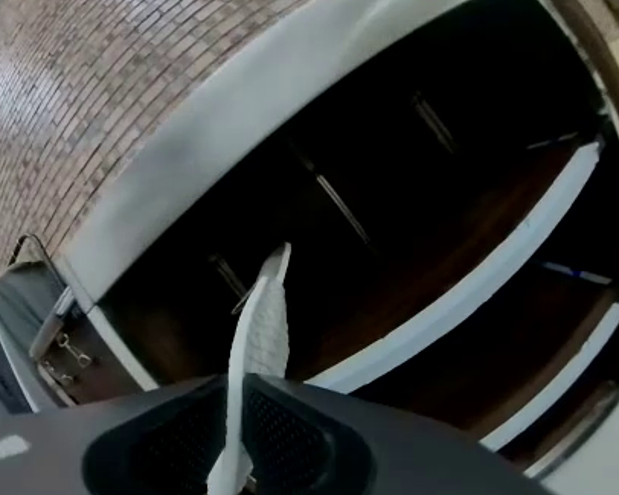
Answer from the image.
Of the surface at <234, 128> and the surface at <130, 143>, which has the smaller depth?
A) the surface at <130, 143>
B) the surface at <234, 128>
B

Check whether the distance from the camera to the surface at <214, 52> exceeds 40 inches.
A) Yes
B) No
B

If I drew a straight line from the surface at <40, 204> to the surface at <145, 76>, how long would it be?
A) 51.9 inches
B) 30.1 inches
B

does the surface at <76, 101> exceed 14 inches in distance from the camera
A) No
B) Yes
B

